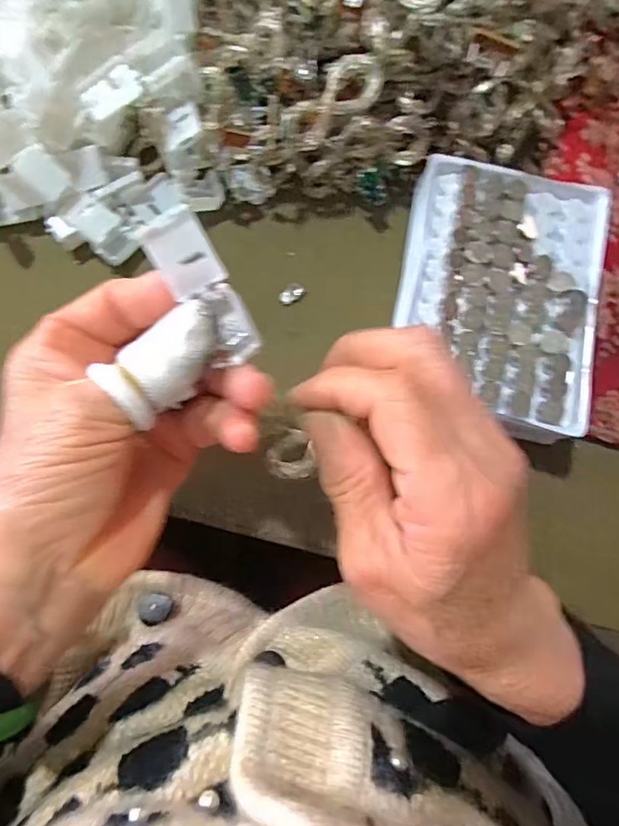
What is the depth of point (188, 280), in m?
0.176
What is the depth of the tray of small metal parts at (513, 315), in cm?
26.6
